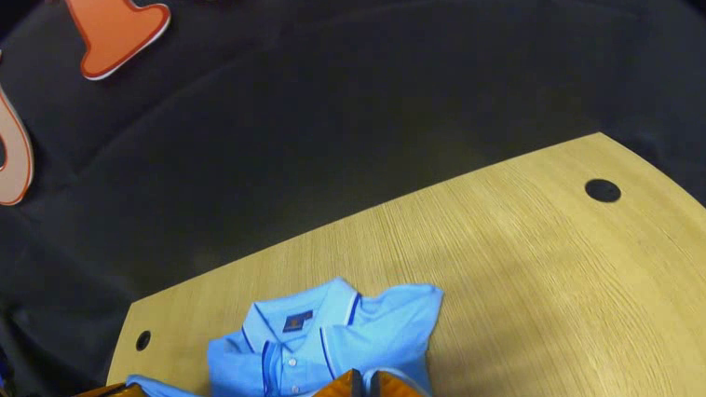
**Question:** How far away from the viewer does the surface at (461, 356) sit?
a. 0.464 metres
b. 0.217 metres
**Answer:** b

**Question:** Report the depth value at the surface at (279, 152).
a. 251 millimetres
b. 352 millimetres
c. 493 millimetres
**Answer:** b

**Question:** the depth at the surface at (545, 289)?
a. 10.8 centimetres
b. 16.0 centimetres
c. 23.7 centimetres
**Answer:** c

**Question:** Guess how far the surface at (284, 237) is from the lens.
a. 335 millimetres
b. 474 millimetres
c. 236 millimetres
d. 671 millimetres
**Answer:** b

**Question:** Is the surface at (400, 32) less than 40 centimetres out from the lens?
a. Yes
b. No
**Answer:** a

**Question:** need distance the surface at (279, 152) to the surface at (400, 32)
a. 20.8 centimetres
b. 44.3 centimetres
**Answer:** a

